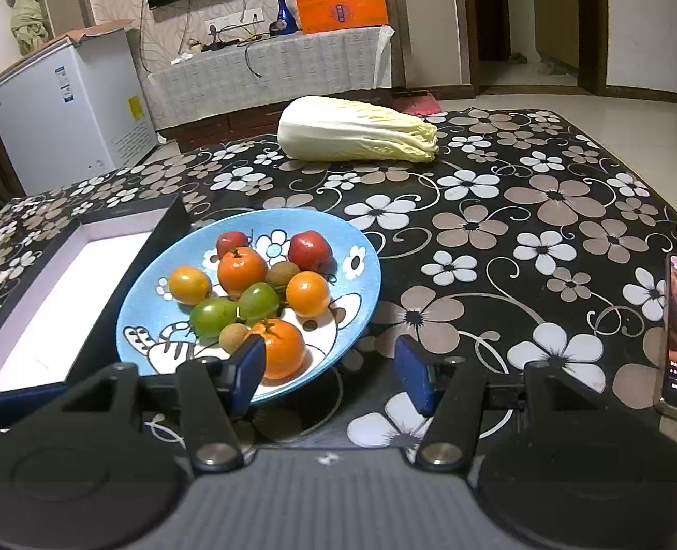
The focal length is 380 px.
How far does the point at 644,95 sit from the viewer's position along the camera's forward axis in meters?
1.870

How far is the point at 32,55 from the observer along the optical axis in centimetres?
123.9

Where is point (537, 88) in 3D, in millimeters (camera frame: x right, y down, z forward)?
(1338, -1214, 2092)

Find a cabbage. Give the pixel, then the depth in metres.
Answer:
(355,131), 0.439 metres

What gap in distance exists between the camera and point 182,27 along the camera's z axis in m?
1.779

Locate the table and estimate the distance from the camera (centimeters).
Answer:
[531,220], 33.6 centimeters

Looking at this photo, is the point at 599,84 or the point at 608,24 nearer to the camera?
the point at 608,24

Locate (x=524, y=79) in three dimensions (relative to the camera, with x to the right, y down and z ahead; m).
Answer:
(1.342, -1.370, 2.261)

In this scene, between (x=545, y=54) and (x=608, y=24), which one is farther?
(x=545, y=54)

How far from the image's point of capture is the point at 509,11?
253.8cm

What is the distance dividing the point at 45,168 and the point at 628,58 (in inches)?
148.88

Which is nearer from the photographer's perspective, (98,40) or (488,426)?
(488,426)

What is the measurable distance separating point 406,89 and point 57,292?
6.921 feet

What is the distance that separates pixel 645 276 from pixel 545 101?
2224 millimetres

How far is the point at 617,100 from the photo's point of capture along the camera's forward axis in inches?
74.82

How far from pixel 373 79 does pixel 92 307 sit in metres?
1.676

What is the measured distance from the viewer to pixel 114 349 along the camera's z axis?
0.264 meters

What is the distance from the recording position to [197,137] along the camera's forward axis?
1873mm

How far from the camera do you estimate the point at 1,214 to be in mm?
629
